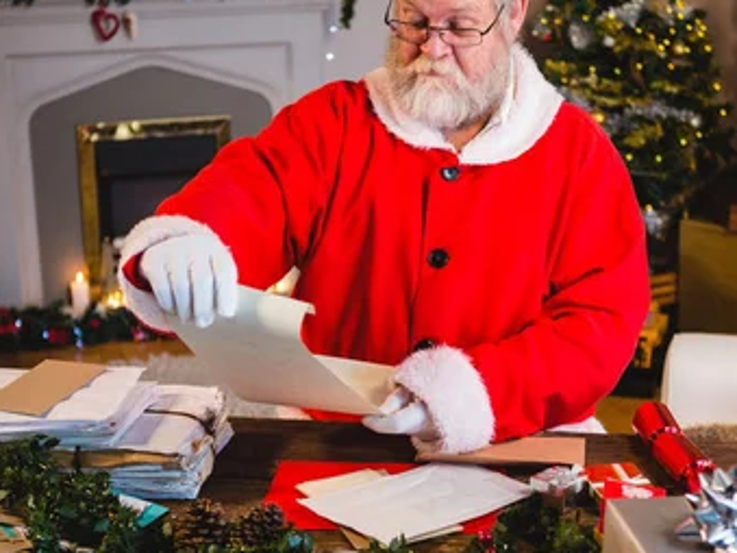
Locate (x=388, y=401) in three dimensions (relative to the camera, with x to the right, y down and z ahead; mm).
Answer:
(26, 164, 1777)

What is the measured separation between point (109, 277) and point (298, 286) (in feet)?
9.73

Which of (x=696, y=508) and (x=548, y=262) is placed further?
(x=548, y=262)

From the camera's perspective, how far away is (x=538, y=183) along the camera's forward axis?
2.17 meters

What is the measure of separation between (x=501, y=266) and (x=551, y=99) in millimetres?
315

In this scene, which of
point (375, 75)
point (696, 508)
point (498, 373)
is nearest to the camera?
point (696, 508)

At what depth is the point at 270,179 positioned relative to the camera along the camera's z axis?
2.18 metres

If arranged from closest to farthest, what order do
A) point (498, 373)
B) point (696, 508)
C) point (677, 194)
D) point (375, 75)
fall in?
point (696, 508)
point (498, 373)
point (375, 75)
point (677, 194)

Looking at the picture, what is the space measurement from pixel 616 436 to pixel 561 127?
0.56 metres

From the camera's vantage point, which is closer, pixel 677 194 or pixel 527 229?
pixel 527 229

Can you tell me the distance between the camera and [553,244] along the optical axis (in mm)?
2176

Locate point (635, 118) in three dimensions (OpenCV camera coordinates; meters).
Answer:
(0.90, -0.53, 4.51)

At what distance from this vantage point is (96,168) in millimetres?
5056

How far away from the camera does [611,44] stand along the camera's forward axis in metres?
4.47

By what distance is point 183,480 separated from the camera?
5.56 ft

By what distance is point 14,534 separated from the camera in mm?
1537

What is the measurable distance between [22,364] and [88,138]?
87 cm

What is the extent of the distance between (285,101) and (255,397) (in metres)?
3.41

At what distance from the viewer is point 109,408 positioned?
1708 millimetres

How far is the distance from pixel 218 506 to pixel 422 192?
0.73m

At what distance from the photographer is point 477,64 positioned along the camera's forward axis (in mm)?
2149

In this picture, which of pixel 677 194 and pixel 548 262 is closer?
pixel 548 262

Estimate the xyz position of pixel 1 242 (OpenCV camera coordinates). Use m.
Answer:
(-1.34, -0.12, 4.98)
